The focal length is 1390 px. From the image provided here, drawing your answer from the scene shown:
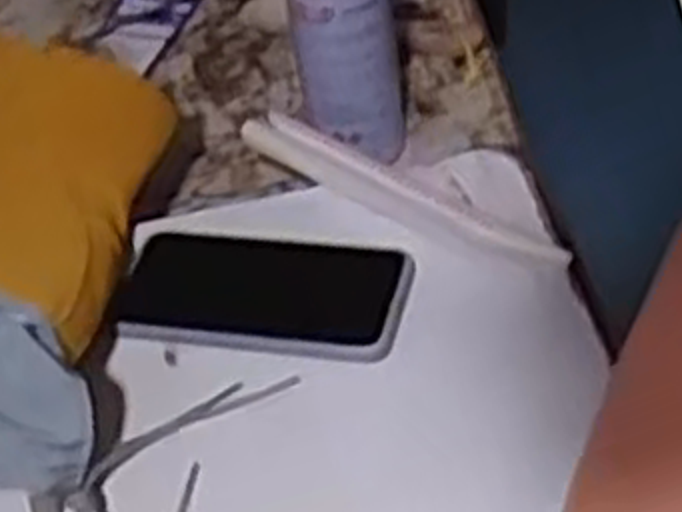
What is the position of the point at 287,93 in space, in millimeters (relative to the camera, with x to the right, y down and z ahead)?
(-39, -118, 1019)

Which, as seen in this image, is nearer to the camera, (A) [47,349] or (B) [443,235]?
(A) [47,349]

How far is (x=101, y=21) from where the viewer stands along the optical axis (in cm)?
111.5

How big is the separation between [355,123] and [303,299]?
19.7 cm

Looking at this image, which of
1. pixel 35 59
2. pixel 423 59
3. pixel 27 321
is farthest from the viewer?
pixel 423 59

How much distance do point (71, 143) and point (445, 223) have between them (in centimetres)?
22.1

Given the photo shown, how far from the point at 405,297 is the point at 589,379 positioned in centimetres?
11.1

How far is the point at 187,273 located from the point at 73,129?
0.380 ft

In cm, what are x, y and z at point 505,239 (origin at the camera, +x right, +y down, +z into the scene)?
(9.0, -0.9, 76.5)

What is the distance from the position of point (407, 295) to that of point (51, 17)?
516 mm

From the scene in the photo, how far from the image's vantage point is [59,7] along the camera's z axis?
1.138 metres

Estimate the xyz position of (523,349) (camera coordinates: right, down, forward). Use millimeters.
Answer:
(100, 51, 757)

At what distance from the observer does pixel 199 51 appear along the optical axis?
1060mm

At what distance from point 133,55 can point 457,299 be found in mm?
428

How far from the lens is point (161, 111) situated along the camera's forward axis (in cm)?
84.9

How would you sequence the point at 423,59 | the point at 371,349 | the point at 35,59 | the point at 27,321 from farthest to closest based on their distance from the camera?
the point at 423,59 → the point at 35,59 → the point at 371,349 → the point at 27,321

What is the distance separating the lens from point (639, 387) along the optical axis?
0.396m

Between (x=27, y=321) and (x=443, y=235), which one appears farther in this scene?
(x=443, y=235)

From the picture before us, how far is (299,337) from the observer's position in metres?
0.731

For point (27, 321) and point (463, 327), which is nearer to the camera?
point (27, 321)

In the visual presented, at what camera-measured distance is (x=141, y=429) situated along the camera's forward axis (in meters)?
0.735

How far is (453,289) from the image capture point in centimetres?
75.4

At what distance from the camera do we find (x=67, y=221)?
795 mm
